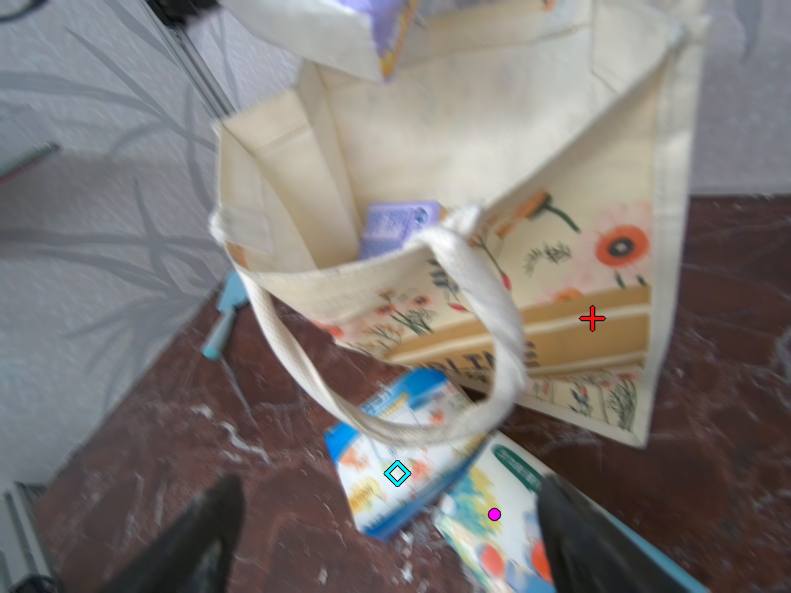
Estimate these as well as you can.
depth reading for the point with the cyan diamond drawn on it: 27.6cm.
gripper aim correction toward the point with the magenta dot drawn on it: 7.7cm to the right, then 15.2cm down.
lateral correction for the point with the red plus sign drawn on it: Right.
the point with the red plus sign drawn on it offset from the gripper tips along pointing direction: 12.5cm.
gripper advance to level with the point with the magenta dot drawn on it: 9.0cm.
